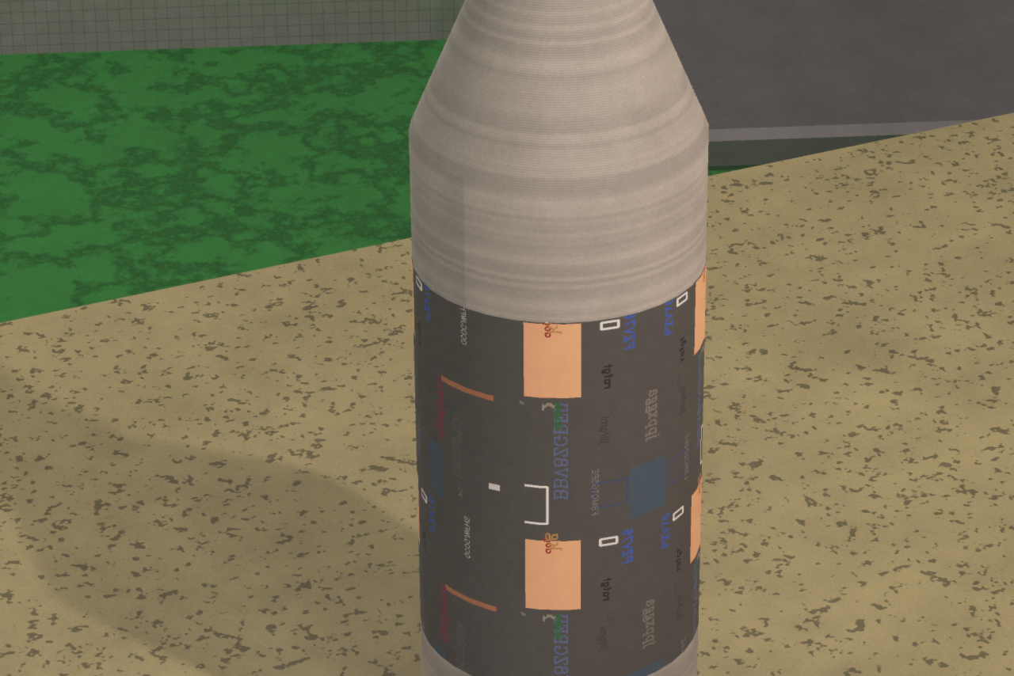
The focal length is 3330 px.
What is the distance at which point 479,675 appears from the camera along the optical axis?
0.883 m

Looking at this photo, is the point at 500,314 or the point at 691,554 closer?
the point at 500,314

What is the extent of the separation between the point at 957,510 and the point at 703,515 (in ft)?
0.260

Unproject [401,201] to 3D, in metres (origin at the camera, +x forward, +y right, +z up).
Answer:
(3.164, -0.101, 0.130)

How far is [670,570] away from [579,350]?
7.8 cm

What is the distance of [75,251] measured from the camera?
10.092ft

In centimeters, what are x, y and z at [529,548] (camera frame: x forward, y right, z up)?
(85.8, 0.6, -5.4)

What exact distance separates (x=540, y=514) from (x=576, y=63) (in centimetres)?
12.1

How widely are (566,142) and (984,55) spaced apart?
1528 mm

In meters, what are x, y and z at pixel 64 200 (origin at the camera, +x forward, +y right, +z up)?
(3.172, -0.422, 0.131)

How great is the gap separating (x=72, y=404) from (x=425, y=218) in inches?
11.69

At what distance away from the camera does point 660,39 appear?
823 mm

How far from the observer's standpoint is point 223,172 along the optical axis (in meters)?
3.226

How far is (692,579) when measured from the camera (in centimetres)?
89.0

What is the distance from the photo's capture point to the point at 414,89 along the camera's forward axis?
3.399 m

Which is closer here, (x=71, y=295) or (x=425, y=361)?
(x=425, y=361)

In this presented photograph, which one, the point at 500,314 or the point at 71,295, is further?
the point at 71,295

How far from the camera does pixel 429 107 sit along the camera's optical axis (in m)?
0.830

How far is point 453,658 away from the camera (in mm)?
888

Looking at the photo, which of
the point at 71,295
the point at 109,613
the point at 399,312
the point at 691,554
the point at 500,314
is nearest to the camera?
the point at 500,314

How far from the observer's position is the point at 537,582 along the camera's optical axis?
2.828ft

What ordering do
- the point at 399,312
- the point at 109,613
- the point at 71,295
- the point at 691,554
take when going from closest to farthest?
the point at 691,554 < the point at 109,613 < the point at 399,312 < the point at 71,295

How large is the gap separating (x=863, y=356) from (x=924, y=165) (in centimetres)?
15.7
